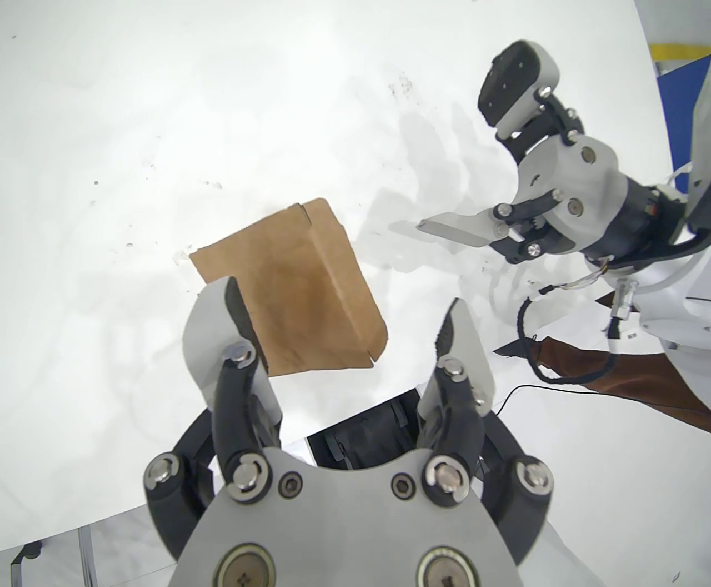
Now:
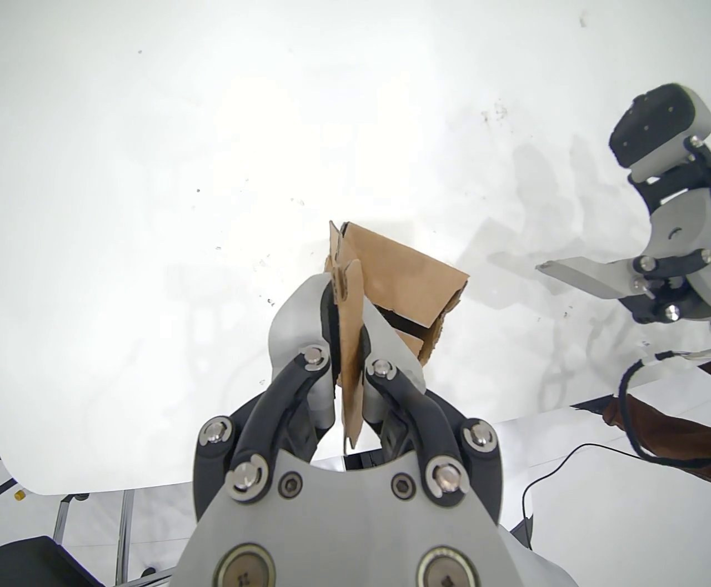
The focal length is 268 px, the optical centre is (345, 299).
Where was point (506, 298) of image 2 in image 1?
[413, 261]
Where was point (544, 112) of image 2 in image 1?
[425, 85]
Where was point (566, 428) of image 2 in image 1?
[501, 374]
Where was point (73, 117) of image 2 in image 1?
out of view
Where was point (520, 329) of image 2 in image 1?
[430, 287]
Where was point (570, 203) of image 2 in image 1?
[457, 168]
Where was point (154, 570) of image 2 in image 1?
out of view
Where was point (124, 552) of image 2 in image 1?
out of view
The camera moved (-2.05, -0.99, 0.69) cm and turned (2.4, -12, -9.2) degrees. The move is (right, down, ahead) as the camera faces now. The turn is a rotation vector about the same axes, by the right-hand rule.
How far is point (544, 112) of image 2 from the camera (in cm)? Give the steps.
In image 1: (425, 85)
Lens distortion: too large to triangulate
Depth by eye ≈ 22.5 cm
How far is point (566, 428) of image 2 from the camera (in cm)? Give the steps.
In image 1: (501, 374)
Lens distortion: too large to triangulate
Depth by eye ≈ 95.4 cm
